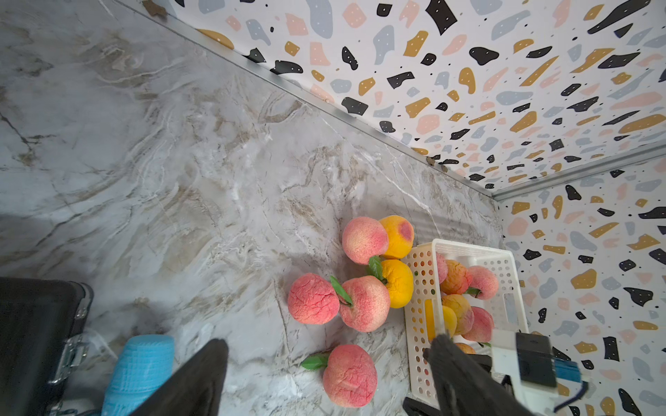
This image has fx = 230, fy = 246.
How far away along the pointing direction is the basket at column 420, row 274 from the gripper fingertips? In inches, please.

10.2 inches

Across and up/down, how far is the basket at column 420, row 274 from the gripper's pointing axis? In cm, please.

right: 16.0 centimeters, then down: 18.1 centimeters

